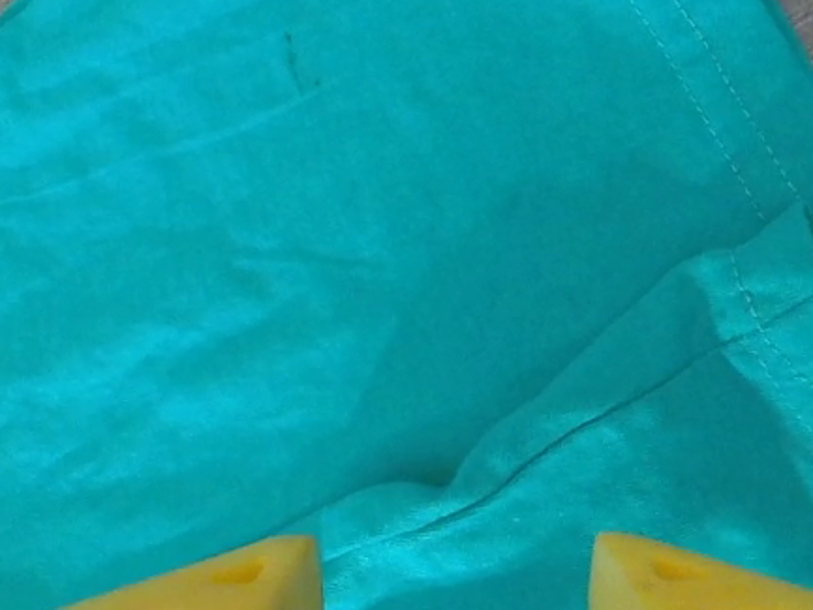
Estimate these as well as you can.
[INFO] end effector approach offset of the teal cloth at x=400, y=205: 8.2 centimeters.
[INFO] the teal cloth left or right of hand: Left.
